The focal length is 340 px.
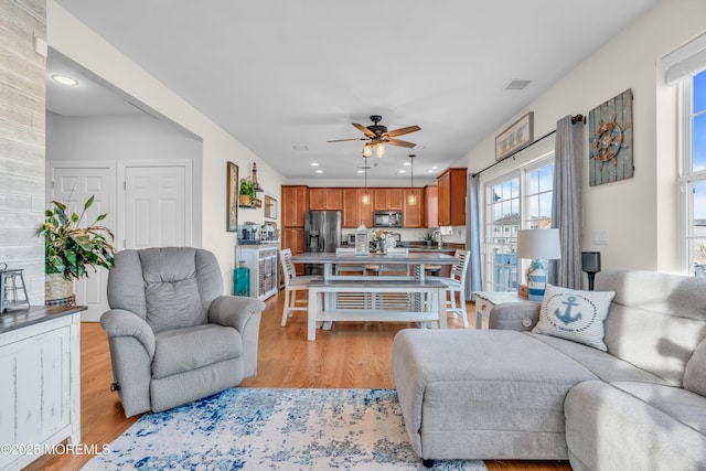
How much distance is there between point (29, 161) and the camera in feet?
6.41

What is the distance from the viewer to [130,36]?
2.53 m

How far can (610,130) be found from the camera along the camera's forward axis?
8.26ft

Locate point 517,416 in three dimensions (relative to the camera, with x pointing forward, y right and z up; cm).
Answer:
(159, 78, -86)

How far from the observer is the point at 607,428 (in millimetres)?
1321

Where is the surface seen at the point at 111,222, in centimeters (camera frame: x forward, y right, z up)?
(420, -300, 16)

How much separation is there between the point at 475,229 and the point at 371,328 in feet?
8.20

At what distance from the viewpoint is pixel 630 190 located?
7.75 feet

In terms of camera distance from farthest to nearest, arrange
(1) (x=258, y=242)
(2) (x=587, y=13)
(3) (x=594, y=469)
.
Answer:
(1) (x=258, y=242) > (2) (x=587, y=13) > (3) (x=594, y=469)

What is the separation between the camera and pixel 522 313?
2385mm

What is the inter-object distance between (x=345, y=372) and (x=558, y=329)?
1592mm

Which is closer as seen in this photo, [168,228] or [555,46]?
[555,46]

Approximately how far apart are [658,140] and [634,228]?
0.59m

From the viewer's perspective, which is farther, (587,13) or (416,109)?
(416,109)

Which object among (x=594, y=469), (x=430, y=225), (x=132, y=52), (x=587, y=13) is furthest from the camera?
(x=430, y=225)

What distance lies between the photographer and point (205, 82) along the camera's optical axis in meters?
3.25

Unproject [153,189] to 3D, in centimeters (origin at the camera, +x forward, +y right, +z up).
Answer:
(421, -249, 58)

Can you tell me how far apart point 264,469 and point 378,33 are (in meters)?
2.79

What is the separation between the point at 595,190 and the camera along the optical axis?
272cm

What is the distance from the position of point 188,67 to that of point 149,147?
5.55 ft

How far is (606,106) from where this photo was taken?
2572mm

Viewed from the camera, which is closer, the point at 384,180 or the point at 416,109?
the point at 416,109

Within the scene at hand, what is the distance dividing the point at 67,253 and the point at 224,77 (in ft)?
6.58
